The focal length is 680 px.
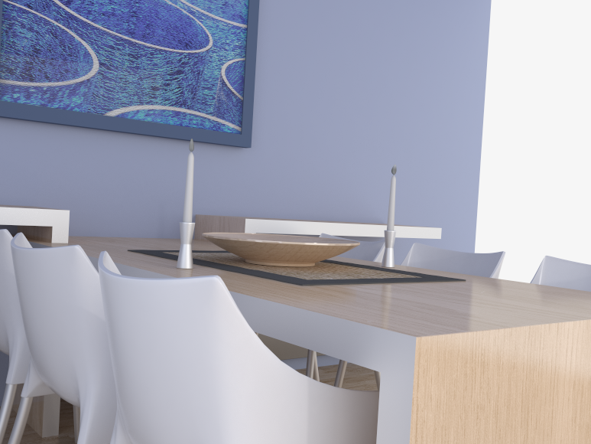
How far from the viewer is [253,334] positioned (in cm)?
100

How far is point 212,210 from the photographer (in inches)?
135

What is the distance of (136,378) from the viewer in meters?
1.10

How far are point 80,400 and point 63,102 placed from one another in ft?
5.78

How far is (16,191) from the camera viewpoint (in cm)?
288

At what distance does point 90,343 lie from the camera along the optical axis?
1.46 meters

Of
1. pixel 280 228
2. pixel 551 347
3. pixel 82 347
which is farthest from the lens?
pixel 280 228

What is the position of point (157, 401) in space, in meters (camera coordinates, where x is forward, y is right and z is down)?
(1.07, -0.21, 0.28)

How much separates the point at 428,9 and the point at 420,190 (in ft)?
3.75

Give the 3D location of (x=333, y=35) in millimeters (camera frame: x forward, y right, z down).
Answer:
(3839, 217, -1052)

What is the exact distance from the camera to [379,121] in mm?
4080

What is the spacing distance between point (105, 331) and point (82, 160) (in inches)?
68.2

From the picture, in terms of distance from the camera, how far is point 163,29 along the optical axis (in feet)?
10.4

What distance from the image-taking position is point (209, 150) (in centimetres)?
341

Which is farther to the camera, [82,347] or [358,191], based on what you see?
[358,191]

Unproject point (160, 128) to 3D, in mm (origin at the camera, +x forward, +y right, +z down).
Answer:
(3171, -623, -429)

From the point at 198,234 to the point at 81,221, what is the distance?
563 mm

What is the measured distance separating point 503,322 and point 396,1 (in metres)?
3.33

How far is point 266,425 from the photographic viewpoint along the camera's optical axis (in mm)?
1020

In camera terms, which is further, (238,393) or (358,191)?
(358,191)

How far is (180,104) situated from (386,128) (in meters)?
1.41

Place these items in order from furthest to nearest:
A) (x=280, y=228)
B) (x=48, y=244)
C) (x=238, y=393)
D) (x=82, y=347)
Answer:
(x=280, y=228)
(x=48, y=244)
(x=82, y=347)
(x=238, y=393)

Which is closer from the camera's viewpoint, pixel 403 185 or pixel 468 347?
pixel 468 347
